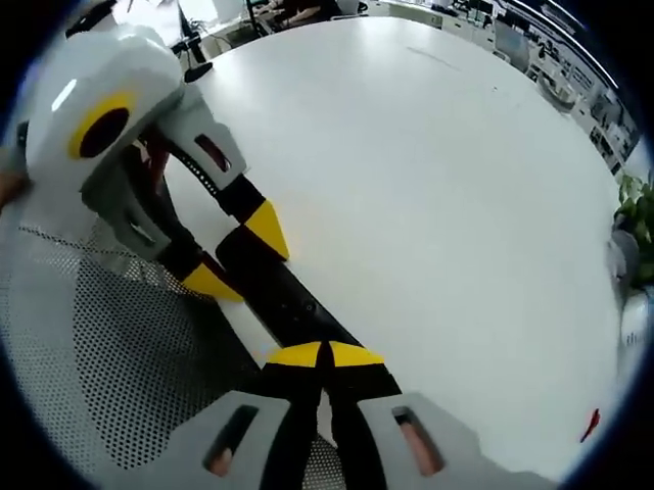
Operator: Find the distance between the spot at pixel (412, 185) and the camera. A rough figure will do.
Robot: Looks like 176 millimetres.
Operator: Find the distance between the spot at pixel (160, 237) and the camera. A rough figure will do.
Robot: Looks like 96 millimetres.
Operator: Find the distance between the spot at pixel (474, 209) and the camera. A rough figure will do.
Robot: Looks like 163 millimetres.
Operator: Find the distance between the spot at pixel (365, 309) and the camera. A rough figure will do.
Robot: Looks like 144 millimetres.
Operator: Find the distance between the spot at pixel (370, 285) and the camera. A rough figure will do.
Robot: Looks like 150 millimetres.
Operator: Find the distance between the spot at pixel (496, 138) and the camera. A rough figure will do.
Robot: Looks like 196 millimetres.
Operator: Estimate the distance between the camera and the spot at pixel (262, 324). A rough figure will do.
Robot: I'd estimate 142 millimetres.
